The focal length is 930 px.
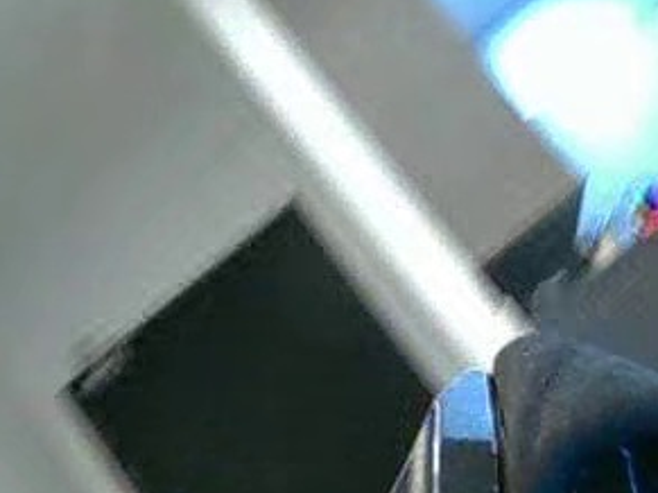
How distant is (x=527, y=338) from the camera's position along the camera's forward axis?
0.372 feet

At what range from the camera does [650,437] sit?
7.9cm

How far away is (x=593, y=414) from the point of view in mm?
79

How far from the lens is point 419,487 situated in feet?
0.27

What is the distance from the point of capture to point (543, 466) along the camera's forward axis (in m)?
0.08

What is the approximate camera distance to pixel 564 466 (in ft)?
0.25
